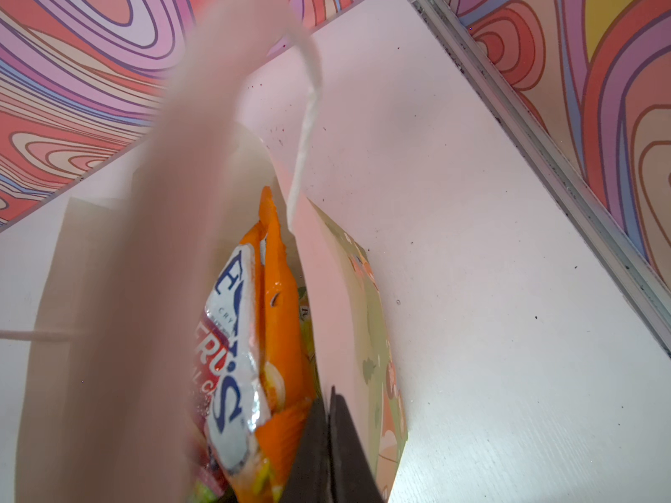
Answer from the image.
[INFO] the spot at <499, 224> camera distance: 0.34 m
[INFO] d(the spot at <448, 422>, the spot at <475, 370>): 0.06 m
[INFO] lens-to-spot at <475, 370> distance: 0.31 m
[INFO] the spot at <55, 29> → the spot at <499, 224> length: 0.66 m
